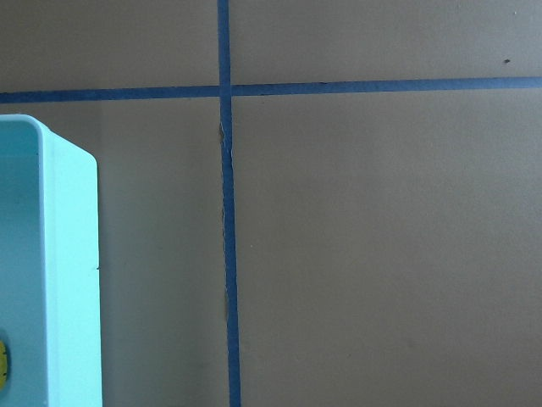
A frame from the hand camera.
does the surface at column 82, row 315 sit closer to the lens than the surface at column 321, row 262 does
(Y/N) Y.
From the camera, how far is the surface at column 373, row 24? 36.7 cm.
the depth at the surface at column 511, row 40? 37.1 cm.
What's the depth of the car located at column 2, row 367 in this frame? 33.6 cm.
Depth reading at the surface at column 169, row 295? 35.6 cm.
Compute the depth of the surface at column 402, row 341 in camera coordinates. 36.2 cm.
